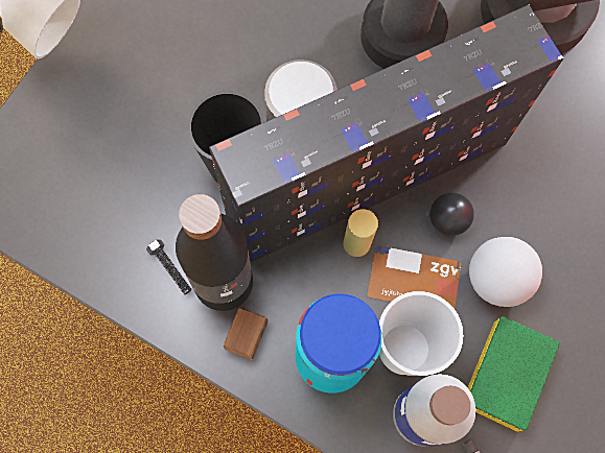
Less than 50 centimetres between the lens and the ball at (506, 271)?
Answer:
Nope
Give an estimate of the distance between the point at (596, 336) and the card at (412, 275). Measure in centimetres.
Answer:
18.5 centimetres
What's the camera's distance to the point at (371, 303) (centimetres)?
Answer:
81.9 centimetres
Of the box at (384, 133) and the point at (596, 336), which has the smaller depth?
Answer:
The box at (384, 133)
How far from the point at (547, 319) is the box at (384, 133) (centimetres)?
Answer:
28.5 centimetres
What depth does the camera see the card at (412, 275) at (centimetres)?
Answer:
82.7 centimetres
